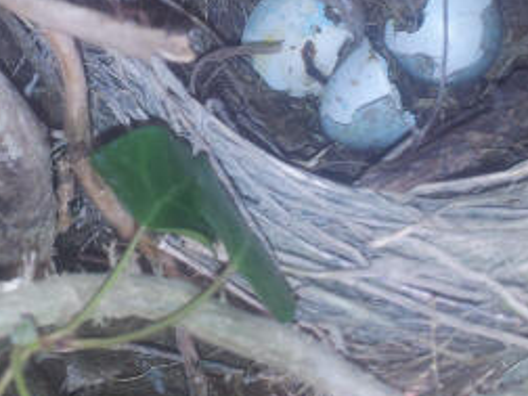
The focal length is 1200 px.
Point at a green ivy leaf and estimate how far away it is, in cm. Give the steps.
Pixel: (189, 206)
Opposite edges: (116, 139), (296, 304)
Size in pixels = sqrt((296 - 116)**2 + (304 - 139)**2) = 244 px
Real size ~ 4.7 cm
Distance = focal length * real size / size in pixels = 1200 * 4.7 / 244 = 23.1 cm
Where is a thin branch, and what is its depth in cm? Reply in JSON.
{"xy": [204, 325], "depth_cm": 23.5}
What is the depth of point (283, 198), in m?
0.275
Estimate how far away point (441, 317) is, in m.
0.260
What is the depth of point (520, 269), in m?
0.261
